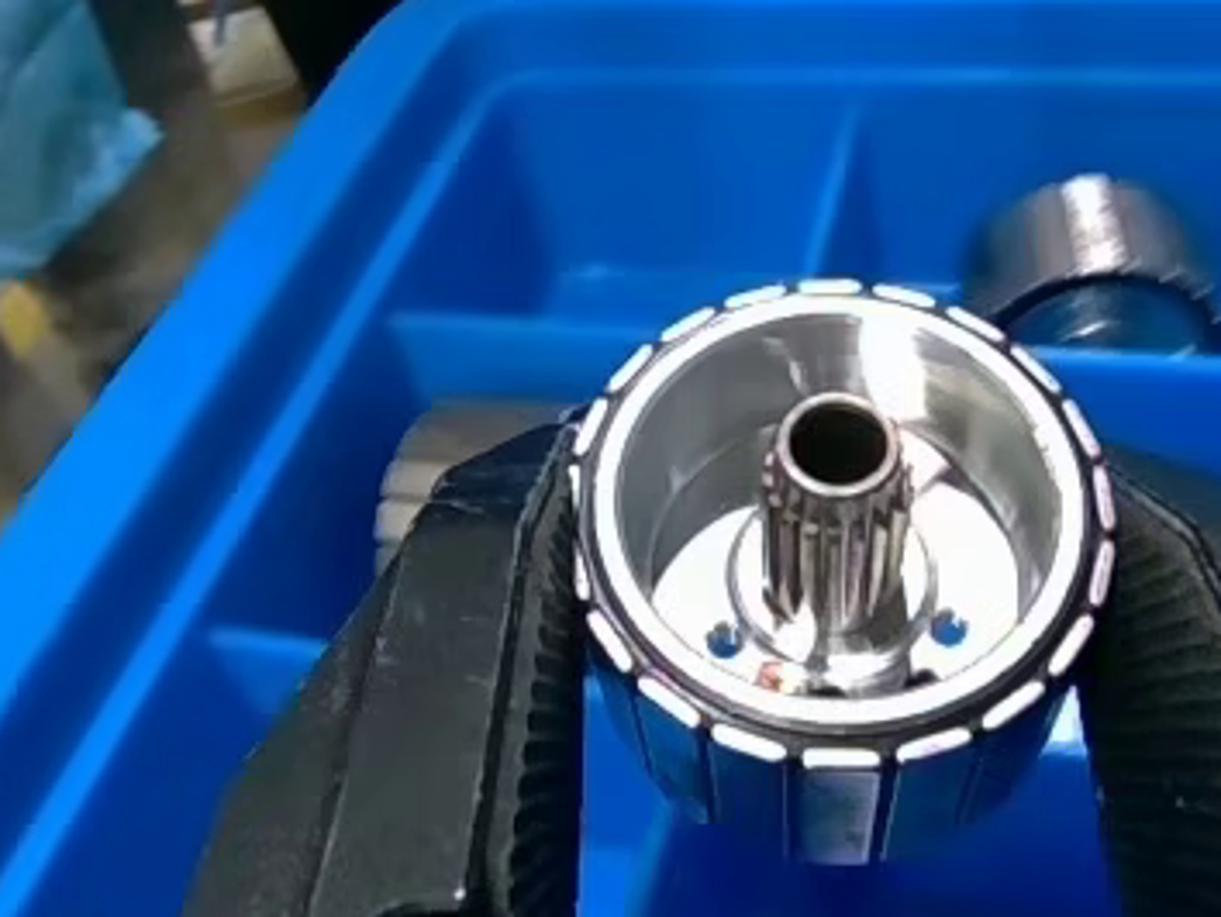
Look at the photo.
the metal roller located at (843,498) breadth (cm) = 3.2
